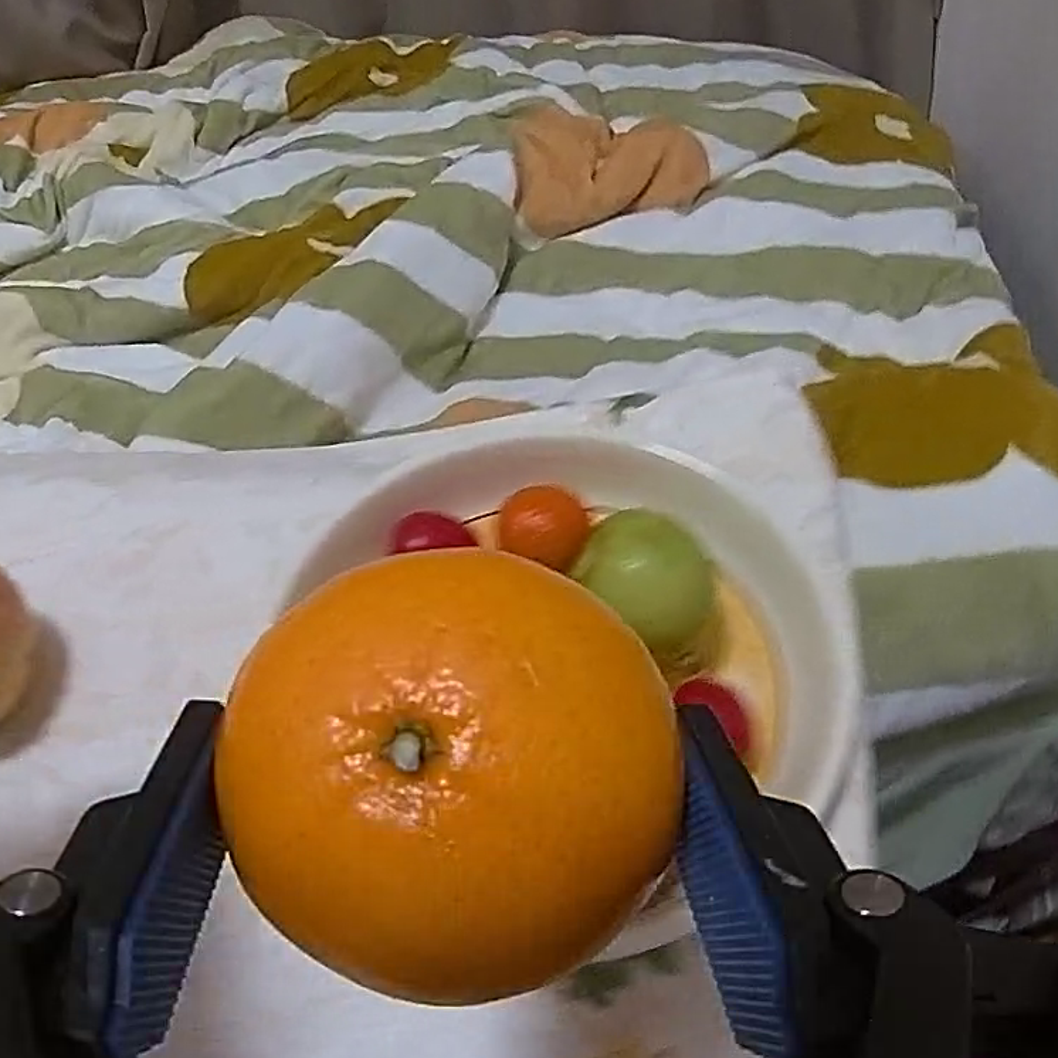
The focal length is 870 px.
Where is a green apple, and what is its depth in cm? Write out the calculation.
Position in the image: (641, 562)
Endpoints: (598, 523), (705, 626)
Apparent size = √((705 − 598)² + (626 − 523)²) = 149 px
True size ≈ 4.9 cm
Depth = focal length × true size / apparent size = 870 × 4.9 / 149 = 28.6 cm
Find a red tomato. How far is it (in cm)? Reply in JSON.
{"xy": [539, 524], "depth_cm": 30.8}
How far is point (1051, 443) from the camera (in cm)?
43.6
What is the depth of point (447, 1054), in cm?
22.6
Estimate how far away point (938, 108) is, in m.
1.038
